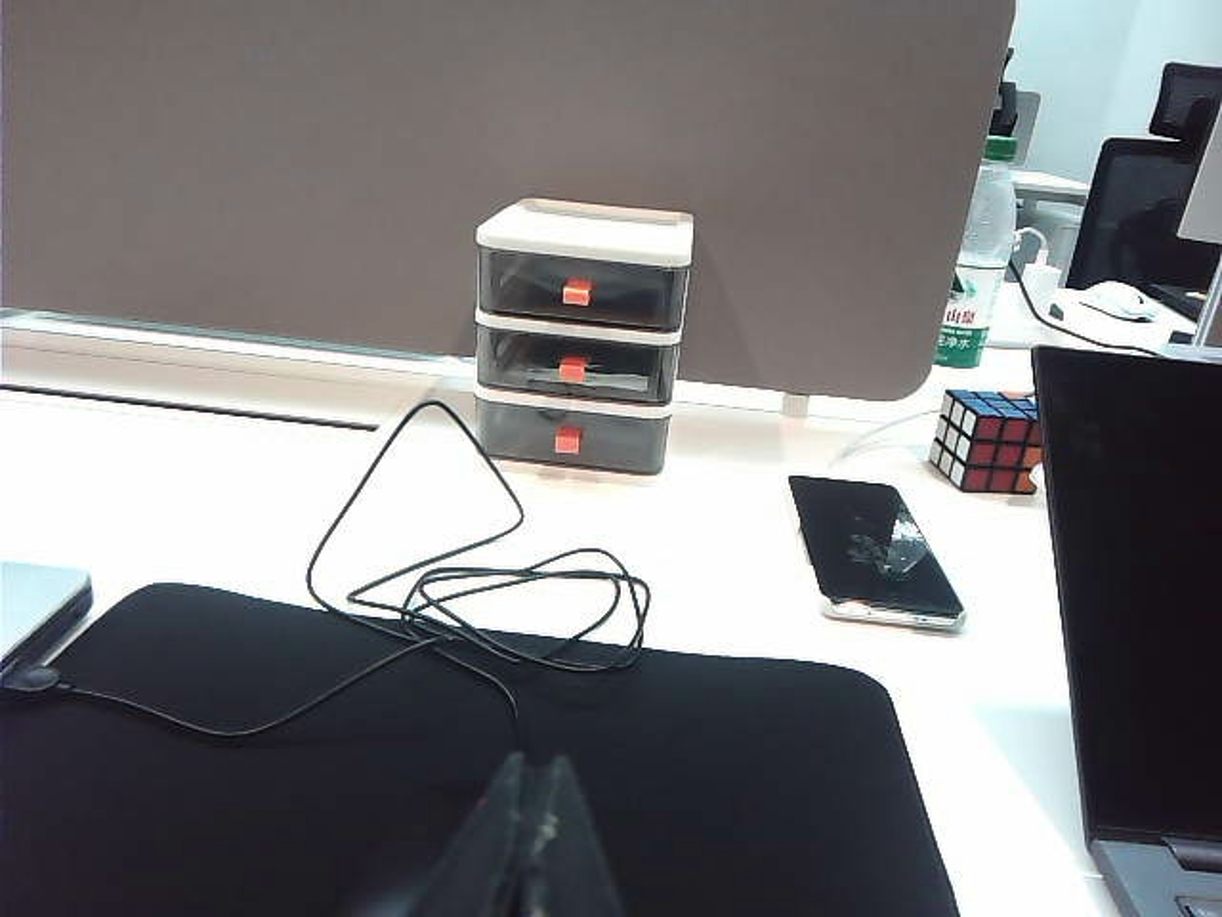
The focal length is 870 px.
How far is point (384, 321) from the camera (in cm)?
71.9
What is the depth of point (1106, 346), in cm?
100.8
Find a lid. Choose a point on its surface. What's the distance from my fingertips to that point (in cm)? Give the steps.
Where the fingertips would meet: pixel (540, 793), depth ≈ 9.6 cm
Lid: pixel (541, 228), depth ≈ 54.8 cm
Forward = object depth - fingertip depth = 54.8 - 9.6 = 45.2 cm
Right of the fingertips ≈ -4.2 cm
Down from the fingertips ≈ -18.0 cm
Straight-line distance = √(forward² + right² + down²) = √(45.2² + (-4.2)² + (-18.0)²) = 48.8 cm
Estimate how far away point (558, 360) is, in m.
0.548
